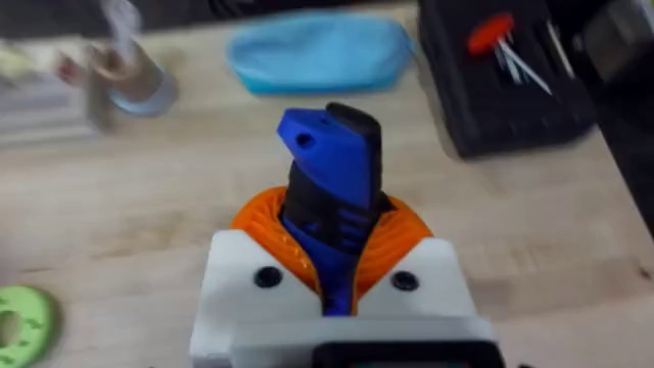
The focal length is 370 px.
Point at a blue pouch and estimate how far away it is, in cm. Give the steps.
Position in the image: (317, 51)
Edges: (227, 56), (412, 48)
Size in the image = sqrt((412 - 227)**2 + (56 - 48)**2) = 185 px
Real size ~ 23.8 cm
Depth = focal length * real size / size in the image = 370 * 23.8 / 185 = 47.6 cm
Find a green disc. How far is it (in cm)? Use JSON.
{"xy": [24, 301], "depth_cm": 39.8}
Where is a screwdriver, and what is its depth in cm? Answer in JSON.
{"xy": [492, 31], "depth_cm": 46.6}
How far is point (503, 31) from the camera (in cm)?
46.9
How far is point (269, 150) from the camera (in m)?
0.49
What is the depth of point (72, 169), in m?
0.47
